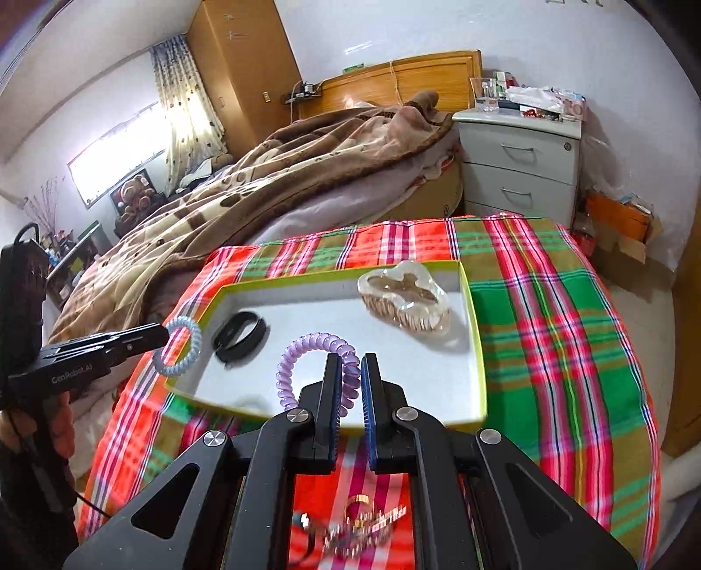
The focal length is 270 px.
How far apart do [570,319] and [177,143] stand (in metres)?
2.762

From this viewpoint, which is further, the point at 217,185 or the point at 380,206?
the point at 217,185

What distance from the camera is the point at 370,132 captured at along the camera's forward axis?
918 mm

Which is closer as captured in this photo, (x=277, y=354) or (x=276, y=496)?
(x=276, y=496)

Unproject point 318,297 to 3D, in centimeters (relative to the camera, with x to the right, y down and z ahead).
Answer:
(-3.3, 0.4, 29.0)

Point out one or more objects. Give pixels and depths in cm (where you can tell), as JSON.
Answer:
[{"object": "plaid tabletop", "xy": [548, 351], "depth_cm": 17.2}, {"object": "black band", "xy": [241, 336]}, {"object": "purple coil hair tie", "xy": [307, 360]}]

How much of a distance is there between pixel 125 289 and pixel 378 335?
0.801m

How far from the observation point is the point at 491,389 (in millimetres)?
172

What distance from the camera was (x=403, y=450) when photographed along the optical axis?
65 mm

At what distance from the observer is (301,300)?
29.5cm

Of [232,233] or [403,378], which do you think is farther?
[232,233]

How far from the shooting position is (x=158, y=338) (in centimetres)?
17.5

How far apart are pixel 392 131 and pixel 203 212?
2.236 ft

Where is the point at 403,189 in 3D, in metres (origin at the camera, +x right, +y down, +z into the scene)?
(0.146, -0.281, 0.678)

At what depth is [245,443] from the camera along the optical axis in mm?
64

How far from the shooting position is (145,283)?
59.2 centimetres

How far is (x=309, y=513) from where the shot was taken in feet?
0.453

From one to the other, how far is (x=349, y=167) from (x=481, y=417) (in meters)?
0.626
